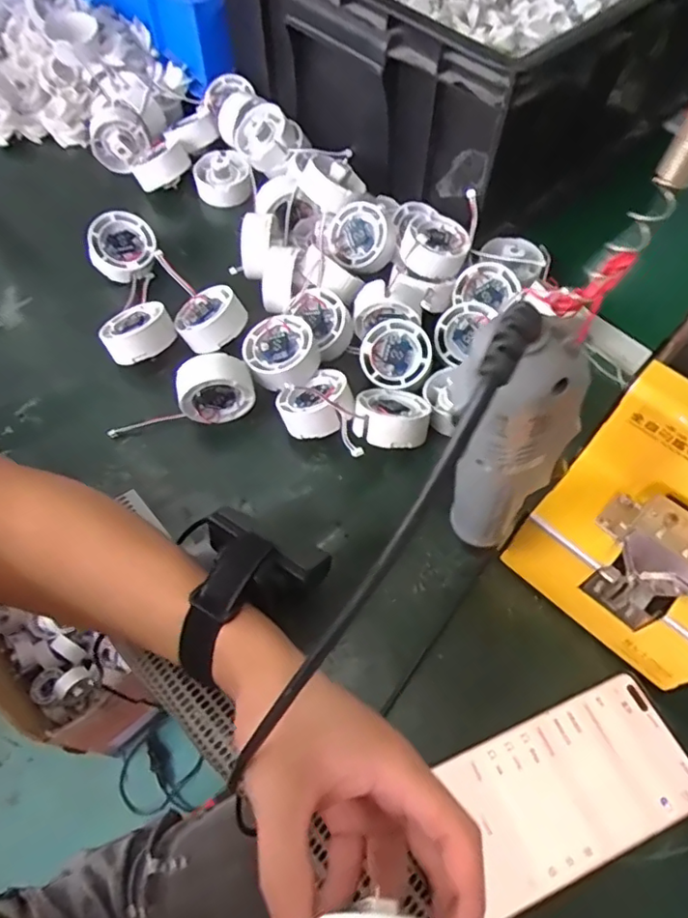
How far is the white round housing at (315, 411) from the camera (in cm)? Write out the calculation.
Opposite edges: (283, 423), (350, 389)
Actual span ≈ 5.6 cm
Span in the image = √((350 − 283)² + (423 − 389)²) = 75 px
Focal length ≈ 580 px
Depth = focal length × actual span ÷ span in the image = 580 × 5.6 ÷ 75 = 43.3 cm
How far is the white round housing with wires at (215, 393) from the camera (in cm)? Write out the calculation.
Opposite edges: (175, 388), (255, 388)
Actual span ≈ 5.9 cm
Span in the image = 255 − 175 = 80 px
Depth = focal length × actual span ÷ span in the image = 580 × 5.9 ÷ 80 = 42.8 cm
